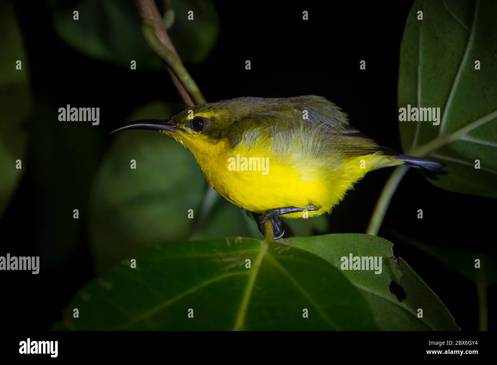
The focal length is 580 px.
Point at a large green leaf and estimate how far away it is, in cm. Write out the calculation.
Position in the image: (256, 288)
Edges: (71, 300), (426, 288)
Size in the image = sqrt((426 - 71)^2 + (300 - 288)^2) = 355 px
True size ≈ 9.7 cm
Depth = focal length * true size / size in the image = 580 * 9.7 / 355 = 15.8 cm
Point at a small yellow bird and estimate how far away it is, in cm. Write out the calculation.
Position in the image: (278, 152)
Edges: (117, 130), (435, 170)
Size in the image = sqrt((435 - 117)^2 + (170 - 130)^2) = 321 px
True size ≈ 10.5 cm
Depth = focal length * true size / size in the image = 580 * 10.5 / 321 = 19.0 cm
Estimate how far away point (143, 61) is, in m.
0.206
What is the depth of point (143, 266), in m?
0.158
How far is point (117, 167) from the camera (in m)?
0.196
